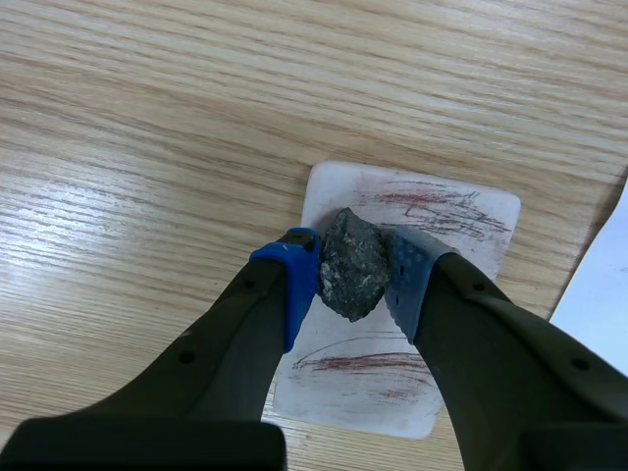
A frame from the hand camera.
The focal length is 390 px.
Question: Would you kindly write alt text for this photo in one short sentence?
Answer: A gripper with blue fingertips holds a dark grey rock above a white plate marked with reddish-brown streaks.

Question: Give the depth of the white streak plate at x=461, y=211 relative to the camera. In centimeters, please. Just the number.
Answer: 11.5

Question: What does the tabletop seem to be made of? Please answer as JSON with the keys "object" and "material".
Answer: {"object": "tabletop", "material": "wood"}

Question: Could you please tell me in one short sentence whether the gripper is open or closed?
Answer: The gripper is closed around a dark grey, rock-like lump.

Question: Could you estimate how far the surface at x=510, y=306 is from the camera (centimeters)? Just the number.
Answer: 8.7

